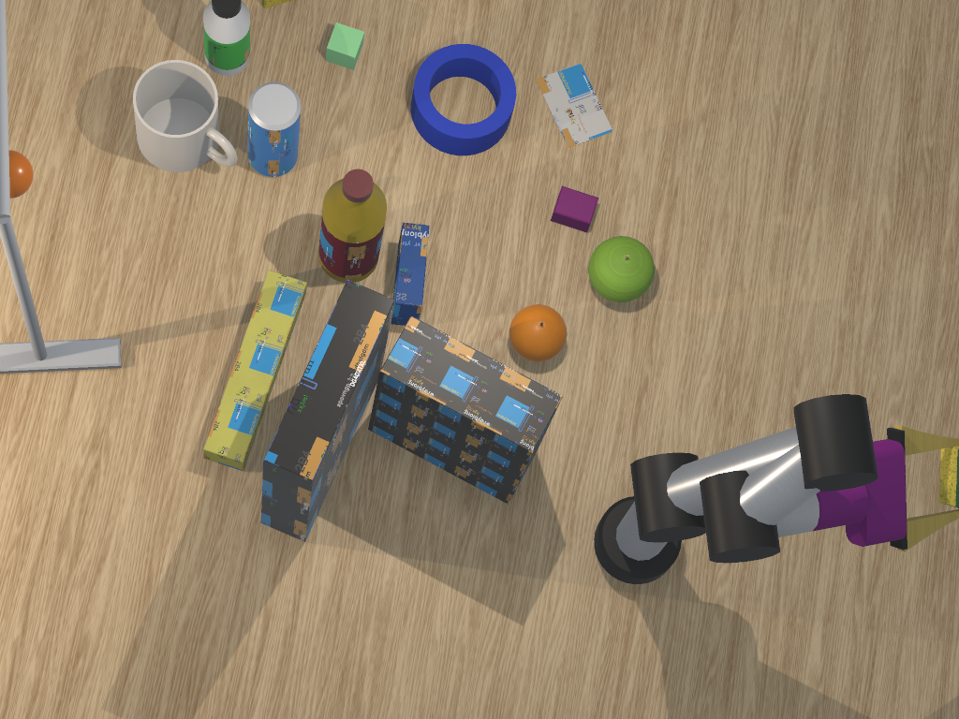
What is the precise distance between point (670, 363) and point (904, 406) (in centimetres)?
25.2

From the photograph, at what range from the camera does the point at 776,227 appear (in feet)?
8.127

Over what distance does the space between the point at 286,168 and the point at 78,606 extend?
1.656ft

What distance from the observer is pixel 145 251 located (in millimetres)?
2399

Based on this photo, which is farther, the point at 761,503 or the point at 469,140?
the point at 469,140

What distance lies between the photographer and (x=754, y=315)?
96.24 inches

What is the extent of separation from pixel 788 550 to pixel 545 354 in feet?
1.053

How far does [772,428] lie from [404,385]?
0.448 metres

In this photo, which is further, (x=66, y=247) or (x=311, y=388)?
(x=66, y=247)

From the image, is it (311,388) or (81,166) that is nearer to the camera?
(311,388)

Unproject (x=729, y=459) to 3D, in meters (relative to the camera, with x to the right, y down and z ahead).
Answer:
(0.226, 0.090, 2.089)

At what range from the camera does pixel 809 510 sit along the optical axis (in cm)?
209.3

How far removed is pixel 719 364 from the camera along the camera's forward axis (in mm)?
2424

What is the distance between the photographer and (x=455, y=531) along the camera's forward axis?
2.343 metres

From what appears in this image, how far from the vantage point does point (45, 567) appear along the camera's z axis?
229.0 centimetres

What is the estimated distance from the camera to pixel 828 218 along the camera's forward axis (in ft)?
8.157

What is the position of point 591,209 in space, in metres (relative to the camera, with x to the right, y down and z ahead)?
(0.118, -0.159, 2.432)
